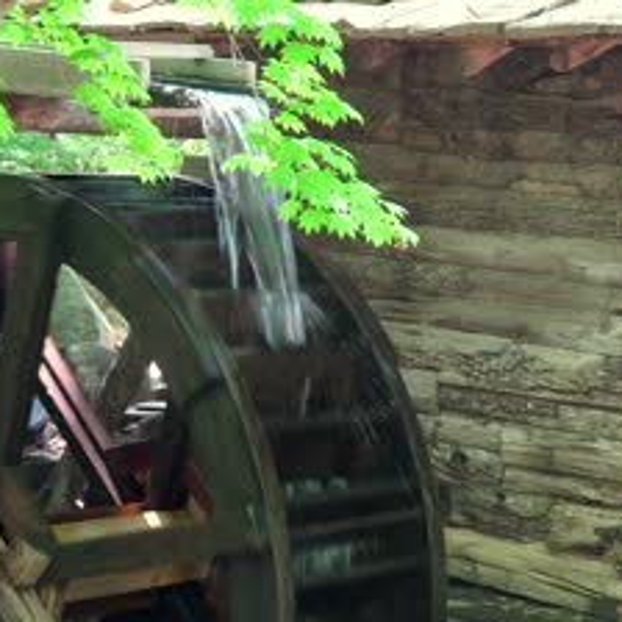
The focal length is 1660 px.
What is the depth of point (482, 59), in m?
5.78
